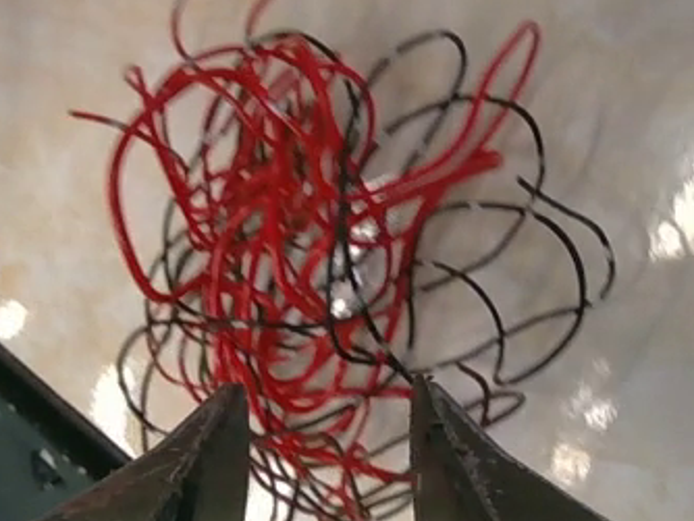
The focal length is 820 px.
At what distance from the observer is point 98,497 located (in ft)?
0.301

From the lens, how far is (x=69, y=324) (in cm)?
31.4

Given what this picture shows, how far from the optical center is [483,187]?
0.694 ft

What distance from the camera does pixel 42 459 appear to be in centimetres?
32.9

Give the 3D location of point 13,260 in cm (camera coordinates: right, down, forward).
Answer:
(-13.5, 0.0, 32.9)

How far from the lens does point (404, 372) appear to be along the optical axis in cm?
22.8

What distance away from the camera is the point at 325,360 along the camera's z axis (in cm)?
22.8

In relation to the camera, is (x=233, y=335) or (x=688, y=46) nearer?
(x=688, y=46)

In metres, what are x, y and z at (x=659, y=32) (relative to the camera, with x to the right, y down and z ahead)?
(0.070, -0.051, 0.184)

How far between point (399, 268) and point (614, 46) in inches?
3.09

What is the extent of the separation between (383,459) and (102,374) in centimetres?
12.4

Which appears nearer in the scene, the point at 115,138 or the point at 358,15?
the point at 358,15

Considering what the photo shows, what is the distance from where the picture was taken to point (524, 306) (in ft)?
0.683

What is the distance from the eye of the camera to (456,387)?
22.2cm

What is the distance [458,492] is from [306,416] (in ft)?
0.498

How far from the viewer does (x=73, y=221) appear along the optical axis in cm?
30.6

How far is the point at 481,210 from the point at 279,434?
0.293ft

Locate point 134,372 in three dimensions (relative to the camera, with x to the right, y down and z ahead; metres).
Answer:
(-0.078, 0.041, 0.296)

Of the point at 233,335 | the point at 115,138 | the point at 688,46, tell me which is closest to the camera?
the point at 688,46

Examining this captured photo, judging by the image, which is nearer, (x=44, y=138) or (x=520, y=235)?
(x=520, y=235)

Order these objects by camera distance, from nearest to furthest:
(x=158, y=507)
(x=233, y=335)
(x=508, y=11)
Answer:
(x=158, y=507) → (x=508, y=11) → (x=233, y=335)

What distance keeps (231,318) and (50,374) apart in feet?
0.448

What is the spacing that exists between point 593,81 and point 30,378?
0.252 m
